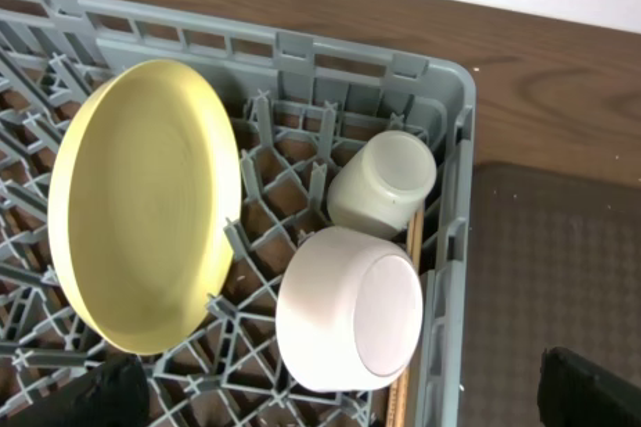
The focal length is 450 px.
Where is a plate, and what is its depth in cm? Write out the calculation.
Location: (141, 203)
Endpoints: (117, 346), (171, 60)
Apparent size = √((171 - 117)² + (346 - 60)²) = 291 px
Physical size ≈ 17.3 cm
Depth = focal length × physical size / apparent size = 450 × 17.3 / 291 = 26.8 cm
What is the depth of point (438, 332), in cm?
31.3
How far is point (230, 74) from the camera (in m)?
0.405
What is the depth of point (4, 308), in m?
0.358
